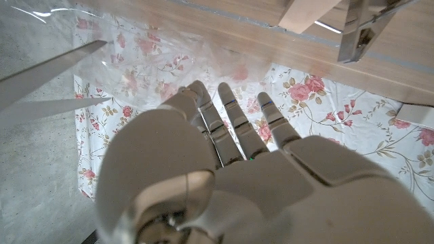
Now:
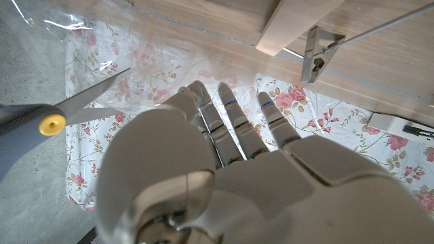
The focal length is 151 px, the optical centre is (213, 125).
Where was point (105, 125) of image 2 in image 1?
[113, 120]
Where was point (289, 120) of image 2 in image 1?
[305, 114]
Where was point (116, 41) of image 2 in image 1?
[122, 33]
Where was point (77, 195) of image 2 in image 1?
[89, 189]
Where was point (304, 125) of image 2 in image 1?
[321, 119]
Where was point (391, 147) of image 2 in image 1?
[423, 142]
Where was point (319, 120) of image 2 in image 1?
[338, 113]
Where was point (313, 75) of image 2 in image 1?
[358, 52]
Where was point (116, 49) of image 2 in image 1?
[122, 42]
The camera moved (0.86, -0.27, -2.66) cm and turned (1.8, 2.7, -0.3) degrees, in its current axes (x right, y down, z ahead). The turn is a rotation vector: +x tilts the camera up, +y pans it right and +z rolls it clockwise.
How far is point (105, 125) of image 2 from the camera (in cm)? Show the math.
Same point in image 1: (113, 120)
Lens distortion: small
Without the rotation = (113, 120) rotated by (-1.8, -2.7, 0.3) degrees = (103, 124)
Shift in x = 103 - 105 = -2 px, too small to triangulate
Depth ≈ 72.8 cm
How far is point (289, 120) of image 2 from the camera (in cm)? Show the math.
Same point in image 1: (305, 114)
Lens distortion: small
Without the rotation = (305, 114) rotated by (-1.8, -2.7, 0.3) degrees = (295, 119)
Shift in x = 295 - 289 = 6 px, too small to triangulate
Depth ≈ 54.3 cm
